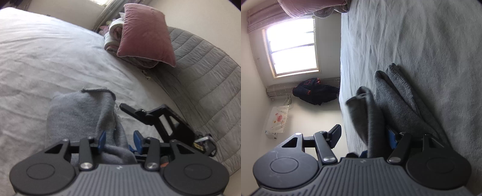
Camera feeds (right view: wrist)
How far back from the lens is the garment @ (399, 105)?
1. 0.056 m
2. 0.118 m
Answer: 2
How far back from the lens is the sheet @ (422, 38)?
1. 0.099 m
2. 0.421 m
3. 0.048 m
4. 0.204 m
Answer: 1
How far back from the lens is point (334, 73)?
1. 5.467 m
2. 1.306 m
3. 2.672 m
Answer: 3
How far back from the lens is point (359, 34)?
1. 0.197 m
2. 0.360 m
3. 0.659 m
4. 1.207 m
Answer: 2
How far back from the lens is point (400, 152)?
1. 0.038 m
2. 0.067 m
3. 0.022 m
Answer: 2
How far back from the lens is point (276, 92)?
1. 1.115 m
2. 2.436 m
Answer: 2
